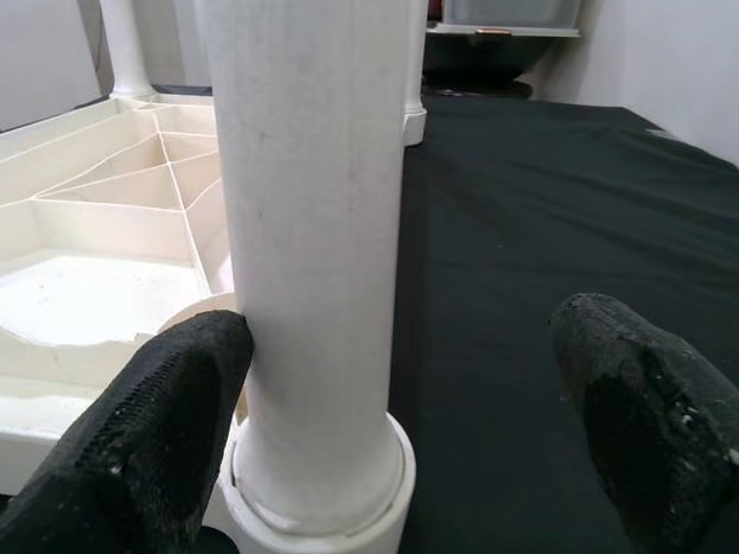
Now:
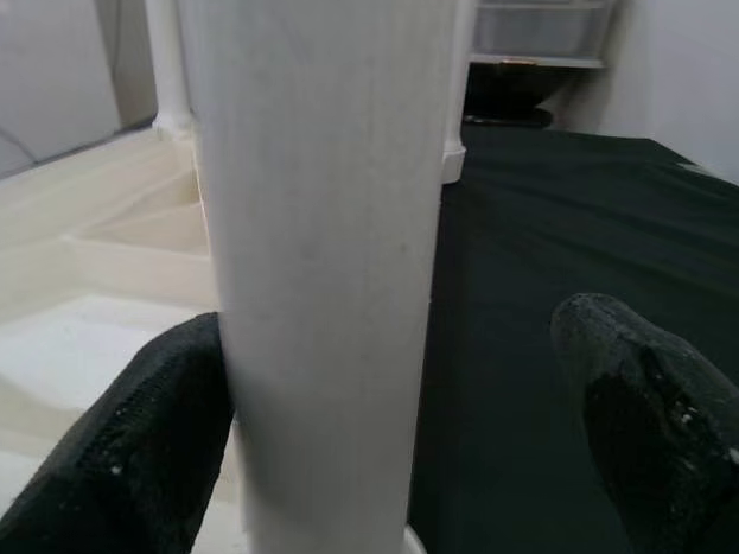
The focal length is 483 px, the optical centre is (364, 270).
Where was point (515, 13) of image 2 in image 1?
out of view
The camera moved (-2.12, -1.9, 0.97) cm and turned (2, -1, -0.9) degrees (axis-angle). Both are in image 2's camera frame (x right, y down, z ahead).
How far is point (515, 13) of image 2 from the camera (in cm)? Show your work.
Match in image 1: out of view, so can't triangulate
Depth by eye ≈ 86.1 cm
